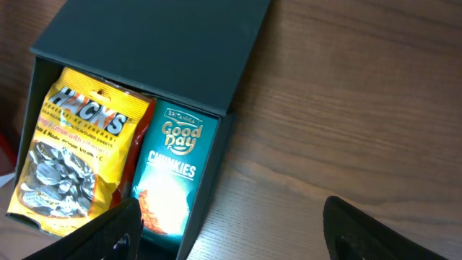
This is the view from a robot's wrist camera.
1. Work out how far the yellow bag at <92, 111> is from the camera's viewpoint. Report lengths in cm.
Estimated at 23.4 cm.
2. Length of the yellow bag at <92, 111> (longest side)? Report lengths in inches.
About 6.7 in.
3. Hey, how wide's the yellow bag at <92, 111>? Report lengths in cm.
I'd say 9.4 cm.
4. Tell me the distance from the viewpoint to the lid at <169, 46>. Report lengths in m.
It's about 0.219 m away.
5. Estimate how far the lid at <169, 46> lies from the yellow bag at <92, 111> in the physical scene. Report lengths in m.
I get 0.102 m.
